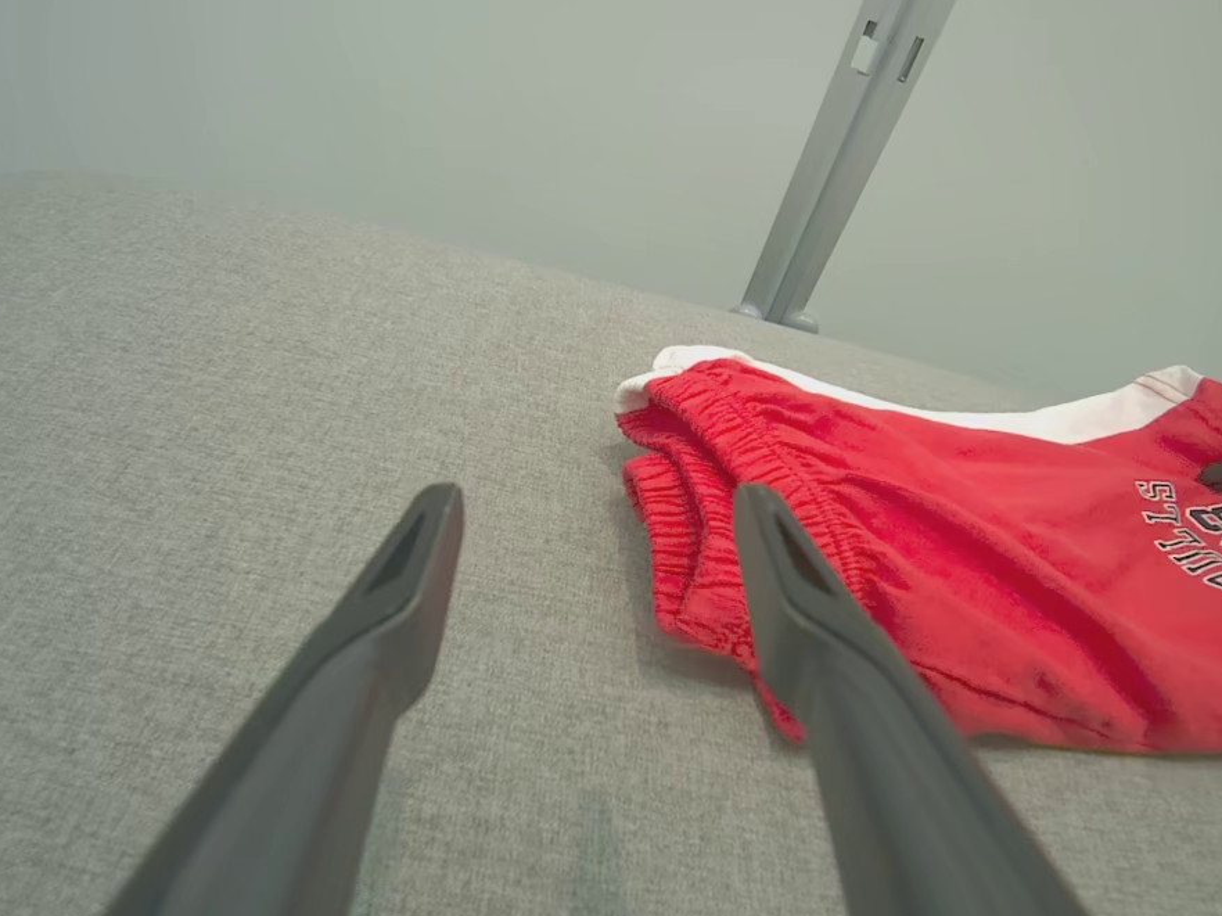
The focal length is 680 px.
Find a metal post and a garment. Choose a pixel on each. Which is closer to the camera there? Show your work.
Metal post: at (876, 50), depth: about 55.0 cm
Garment: at (1079, 650), depth: about 19.5 cm
Depths: 19.5 < 55.0
Answer: garment
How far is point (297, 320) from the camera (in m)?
0.27
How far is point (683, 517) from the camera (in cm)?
19.4
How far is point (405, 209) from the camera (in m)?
0.66
